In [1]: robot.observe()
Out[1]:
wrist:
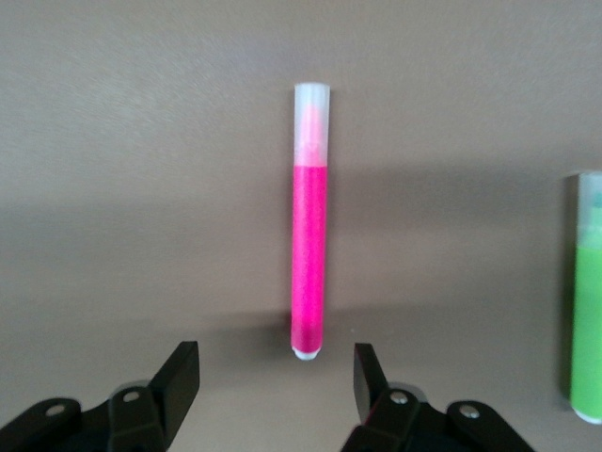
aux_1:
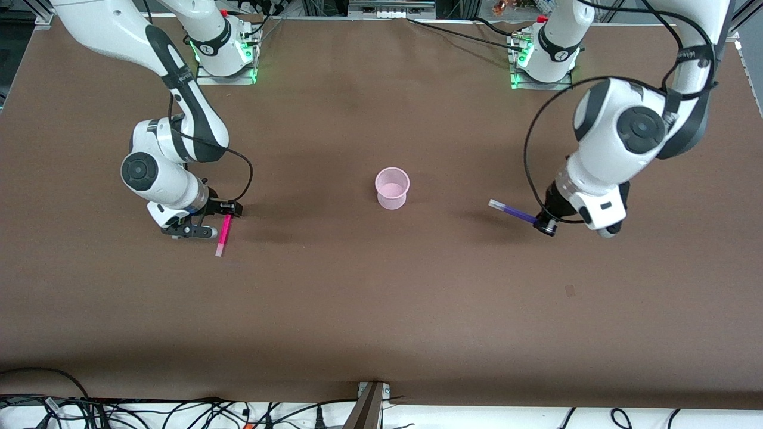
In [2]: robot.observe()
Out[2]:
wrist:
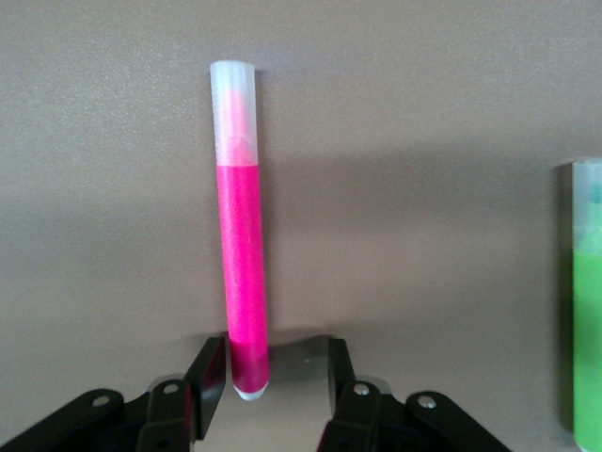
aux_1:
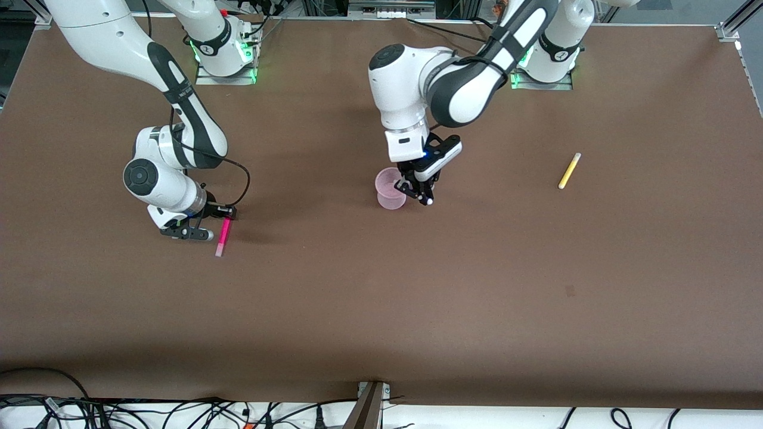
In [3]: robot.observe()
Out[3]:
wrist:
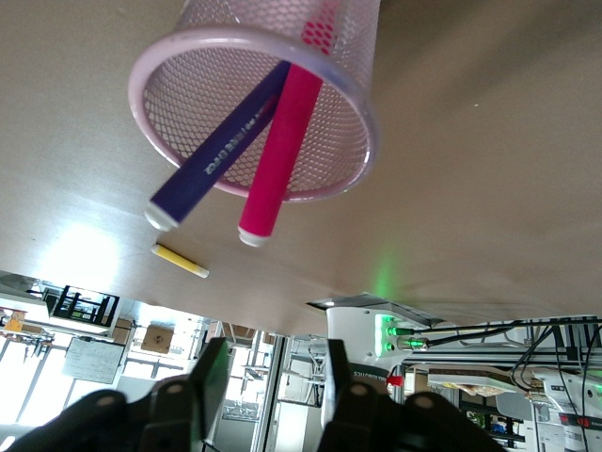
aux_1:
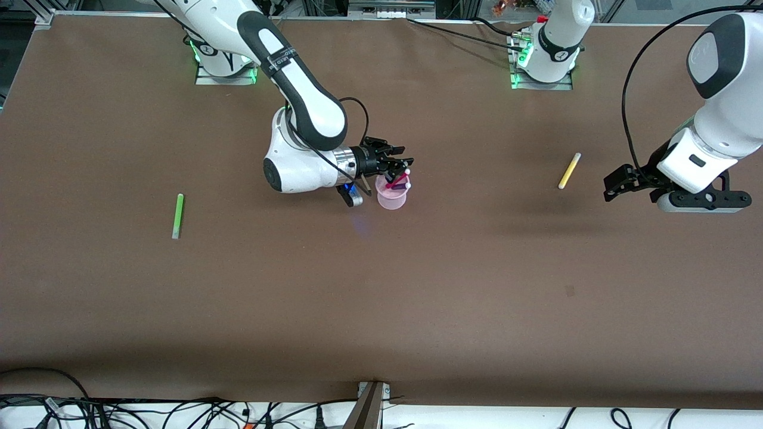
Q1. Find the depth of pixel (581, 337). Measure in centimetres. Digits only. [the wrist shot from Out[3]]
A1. 108.2

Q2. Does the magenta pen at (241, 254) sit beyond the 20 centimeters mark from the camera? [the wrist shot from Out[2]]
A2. no

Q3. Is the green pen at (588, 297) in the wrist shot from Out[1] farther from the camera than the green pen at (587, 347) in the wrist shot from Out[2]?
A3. yes

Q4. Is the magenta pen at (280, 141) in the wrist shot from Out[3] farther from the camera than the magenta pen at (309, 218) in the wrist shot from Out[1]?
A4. no

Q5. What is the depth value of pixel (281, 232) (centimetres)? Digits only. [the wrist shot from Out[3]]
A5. 45.2

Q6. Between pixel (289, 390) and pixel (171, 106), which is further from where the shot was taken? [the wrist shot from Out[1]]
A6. pixel (289, 390)

